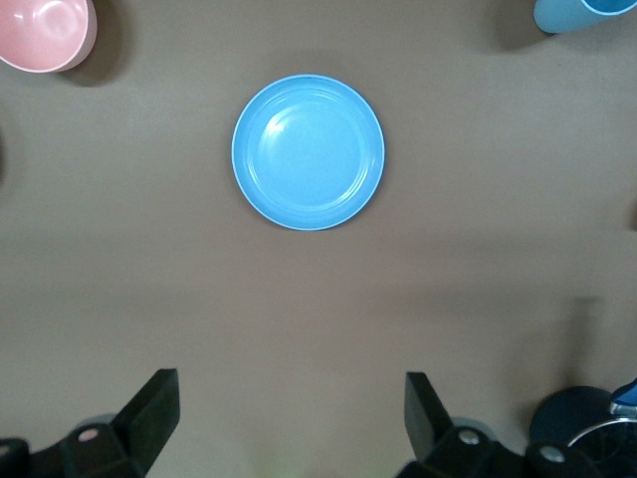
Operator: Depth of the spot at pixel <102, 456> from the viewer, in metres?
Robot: It's about 0.097 m away.
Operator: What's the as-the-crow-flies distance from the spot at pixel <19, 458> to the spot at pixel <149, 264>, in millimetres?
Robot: ~493 mm
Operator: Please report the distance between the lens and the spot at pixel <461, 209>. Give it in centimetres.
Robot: I'd say 53.4 cm.
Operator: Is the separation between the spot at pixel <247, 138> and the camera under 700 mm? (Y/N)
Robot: Y
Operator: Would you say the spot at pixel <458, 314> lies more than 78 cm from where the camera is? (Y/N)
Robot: N
